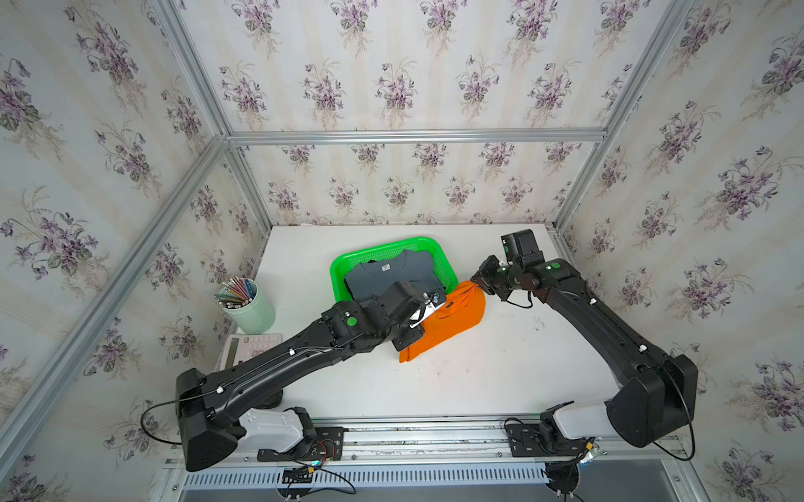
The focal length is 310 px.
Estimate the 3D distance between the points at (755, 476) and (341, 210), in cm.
127.6
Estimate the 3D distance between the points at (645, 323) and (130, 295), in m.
1.25
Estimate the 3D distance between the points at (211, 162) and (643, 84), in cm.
120.7
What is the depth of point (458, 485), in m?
0.71
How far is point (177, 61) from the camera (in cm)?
77.3
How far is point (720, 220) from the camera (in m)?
0.67
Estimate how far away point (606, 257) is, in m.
1.03
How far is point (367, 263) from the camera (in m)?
1.05
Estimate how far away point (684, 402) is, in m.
0.42
